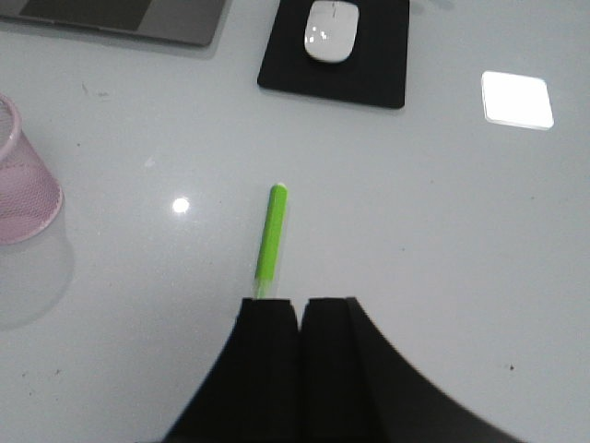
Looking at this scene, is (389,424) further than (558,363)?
No

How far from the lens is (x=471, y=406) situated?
0.34 m

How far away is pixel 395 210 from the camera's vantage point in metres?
0.43

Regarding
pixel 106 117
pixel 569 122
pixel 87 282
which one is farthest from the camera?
pixel 569 122

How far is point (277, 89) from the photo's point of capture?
19.49 inches

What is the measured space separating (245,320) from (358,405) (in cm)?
3.4

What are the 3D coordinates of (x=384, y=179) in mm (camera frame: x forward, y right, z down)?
(445, 91, -31)

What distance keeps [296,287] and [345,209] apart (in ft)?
0.30

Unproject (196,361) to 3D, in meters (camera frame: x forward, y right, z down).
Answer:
(0.347, -0.073, 0.114)

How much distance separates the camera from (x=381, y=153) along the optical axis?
1.513ft

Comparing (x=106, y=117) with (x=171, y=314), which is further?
(x=106, y=117)

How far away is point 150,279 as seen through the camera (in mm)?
377

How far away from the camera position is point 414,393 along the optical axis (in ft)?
0.26

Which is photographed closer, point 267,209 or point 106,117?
point 267,209

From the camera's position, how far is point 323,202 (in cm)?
42.7

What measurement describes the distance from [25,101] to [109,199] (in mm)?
155

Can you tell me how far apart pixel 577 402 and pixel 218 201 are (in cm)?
33.4

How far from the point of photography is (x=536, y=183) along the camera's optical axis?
45.4 centimetres

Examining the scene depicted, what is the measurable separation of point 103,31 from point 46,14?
66mm

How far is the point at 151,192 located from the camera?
0.42 m

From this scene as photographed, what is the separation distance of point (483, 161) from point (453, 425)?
438 millimetres

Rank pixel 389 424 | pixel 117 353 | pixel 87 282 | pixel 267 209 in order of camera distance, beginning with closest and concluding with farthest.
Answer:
pixel 389 424 → pixel 117 353 → pixel 87 282 → pixel 267 209

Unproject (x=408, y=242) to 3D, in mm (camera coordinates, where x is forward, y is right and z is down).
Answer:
(411, 105, 28)
